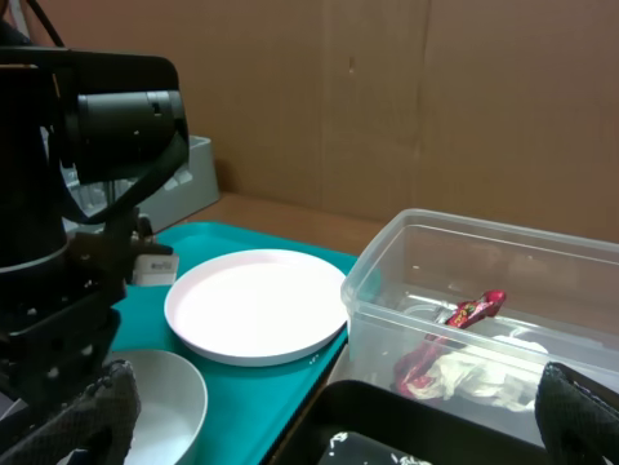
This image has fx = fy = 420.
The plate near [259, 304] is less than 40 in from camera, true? Yes.
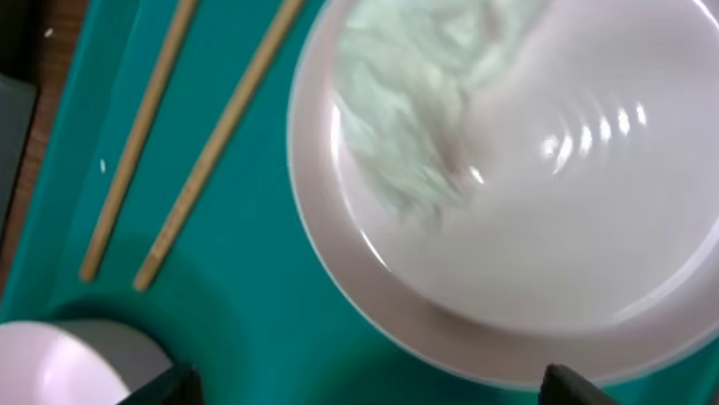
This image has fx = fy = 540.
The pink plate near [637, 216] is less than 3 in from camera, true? No.
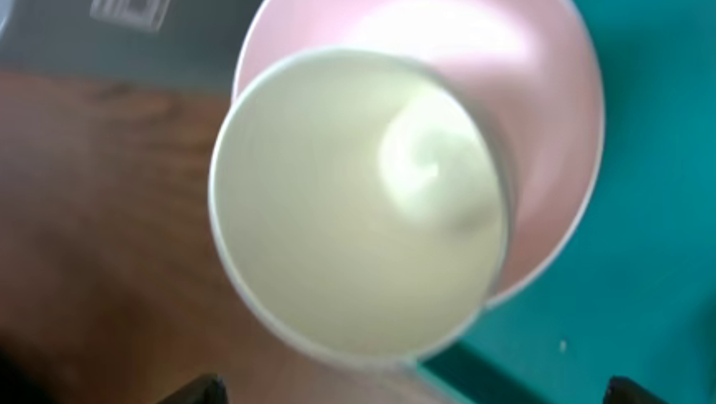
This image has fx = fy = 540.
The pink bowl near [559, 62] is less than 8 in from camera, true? Yes.
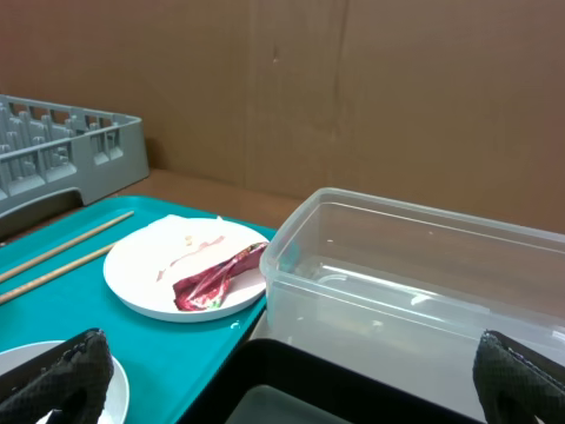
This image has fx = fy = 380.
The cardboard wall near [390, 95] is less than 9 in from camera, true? No.
